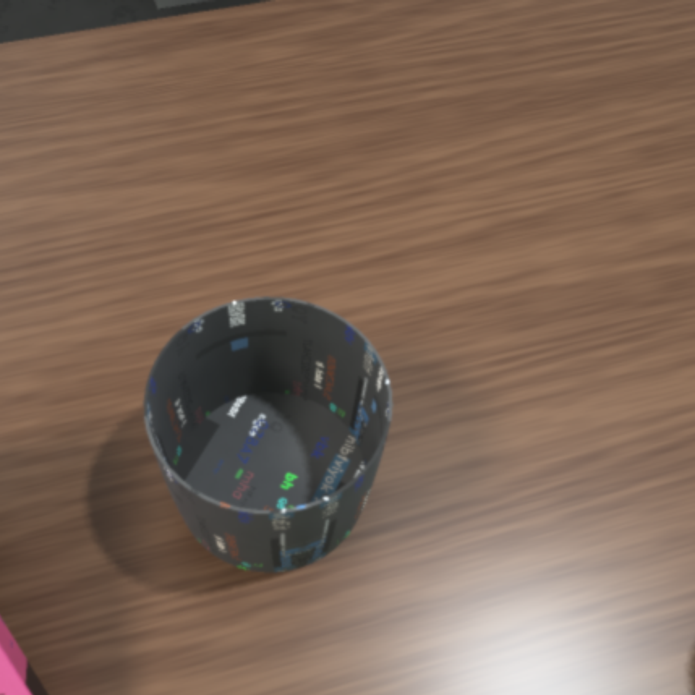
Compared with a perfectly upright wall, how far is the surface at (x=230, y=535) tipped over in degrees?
1
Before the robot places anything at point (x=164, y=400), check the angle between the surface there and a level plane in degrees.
89
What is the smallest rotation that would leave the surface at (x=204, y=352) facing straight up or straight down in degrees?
89
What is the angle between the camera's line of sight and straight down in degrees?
34
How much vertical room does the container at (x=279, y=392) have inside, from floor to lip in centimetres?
6
